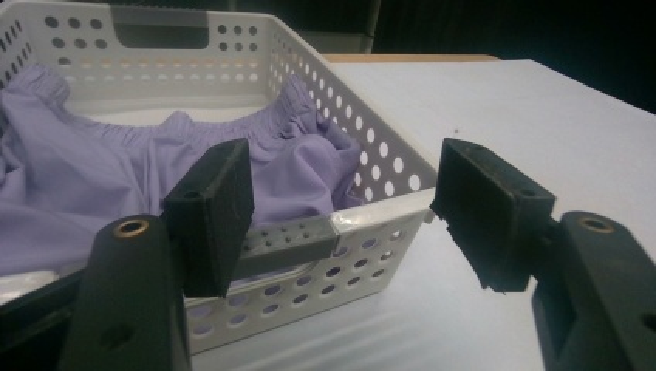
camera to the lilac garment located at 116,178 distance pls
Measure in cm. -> ~16.8 cm
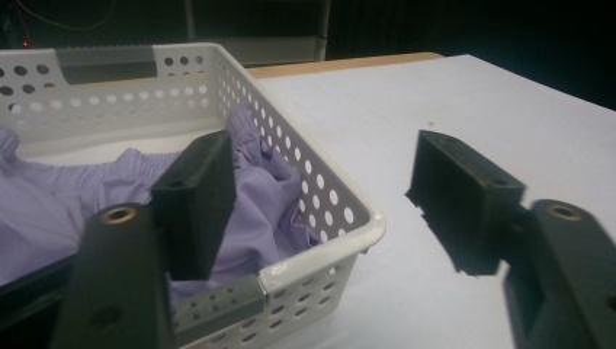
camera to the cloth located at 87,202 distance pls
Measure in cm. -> ~21.5 cm
